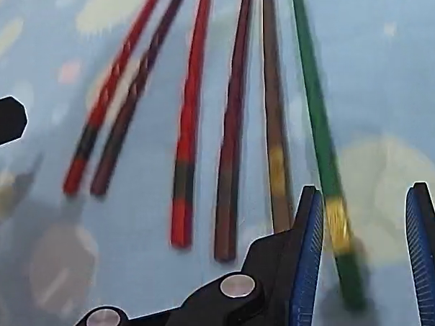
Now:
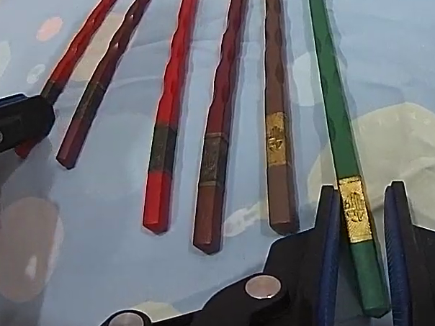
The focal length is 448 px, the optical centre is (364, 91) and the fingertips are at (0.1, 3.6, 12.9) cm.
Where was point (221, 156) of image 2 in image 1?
[233, 186]
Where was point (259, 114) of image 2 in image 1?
[262, 149]
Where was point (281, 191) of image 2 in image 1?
[282, 214]
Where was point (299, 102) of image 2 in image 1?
[293, 138]
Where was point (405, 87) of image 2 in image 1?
[384, 122]
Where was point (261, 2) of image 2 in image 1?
[260, 49]
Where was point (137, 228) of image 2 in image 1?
[165, 249]
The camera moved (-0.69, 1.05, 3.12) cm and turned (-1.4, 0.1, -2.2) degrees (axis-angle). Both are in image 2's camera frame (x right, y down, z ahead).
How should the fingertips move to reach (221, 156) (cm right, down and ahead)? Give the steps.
Match in image 1: (233, 186)
Lens distortion: too large to triangulate
Depth by eye ≈ 14.3 cm
Right of the camera ≈ -4.8 cm
Down from the camera ≈ 2.2 cm
From the fingertips = (right, down, depth) - fingertips = (-4.8, 2.2, 14.3) - (0.1, 3.6, 12.9) = (-4.9, -1.4, 1.4) cm
Is that point where the fingertips would close? no
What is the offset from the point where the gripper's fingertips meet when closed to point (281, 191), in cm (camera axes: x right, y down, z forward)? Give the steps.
Match in image 1: (282, 214)
Lens distortion: small
Without the rotation = (282, 214) rotated by (1.4, -0.1, 2.2) degrees = (277, 199)
Parallax in y = 199 - 191 = 8 px, too small to triangulate
Depth by eye ≈ 13.2 cm
Right of the camera = (x - centre x) * depth / focal length = (281 - 364) * 13.2 / 448 = -2.4 cm
Down from the camera = (y - centre y) * depth / focal length = (191 - 91) * 13.2 / 448 = 2.9 cm
From the fingertips = (right, down, depth) - fingertips = (-2.4, 2.9, 13.2) - (0.1, 3.6, 12.9) = (-2.5, -0.7, 0.3) cm
Is that point where the fingertips would close? maybe
